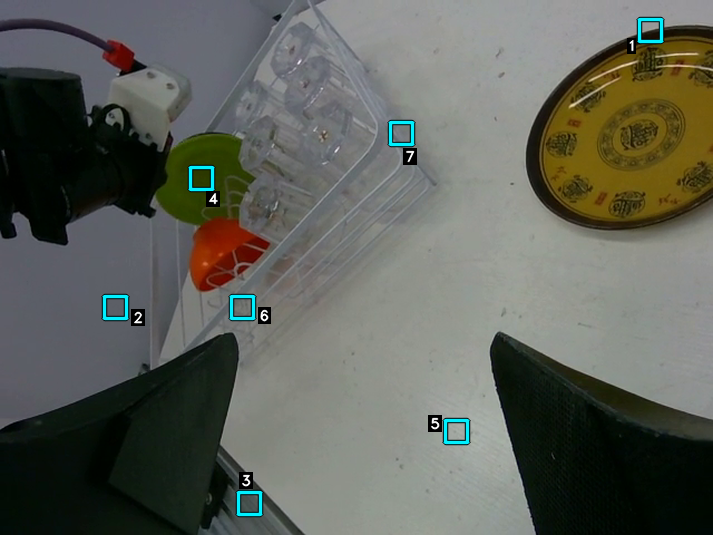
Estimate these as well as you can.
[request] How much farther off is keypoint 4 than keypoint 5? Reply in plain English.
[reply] Approximately 23.5 cm.
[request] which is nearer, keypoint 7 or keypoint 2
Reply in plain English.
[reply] Keypoint 7 is the nearer one.
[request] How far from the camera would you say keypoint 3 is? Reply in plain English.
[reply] It's 50.1 cm away.
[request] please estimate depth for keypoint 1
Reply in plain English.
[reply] The depth is 30.9 cm.
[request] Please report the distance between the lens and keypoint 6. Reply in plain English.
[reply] I'd say 62.7 cm.
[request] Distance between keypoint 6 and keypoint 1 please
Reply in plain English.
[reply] Straight line: 54.2 cm.
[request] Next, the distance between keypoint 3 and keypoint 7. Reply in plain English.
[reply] About 45.5 cm apart.
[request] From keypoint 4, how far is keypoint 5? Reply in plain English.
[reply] About 45.4 cm.
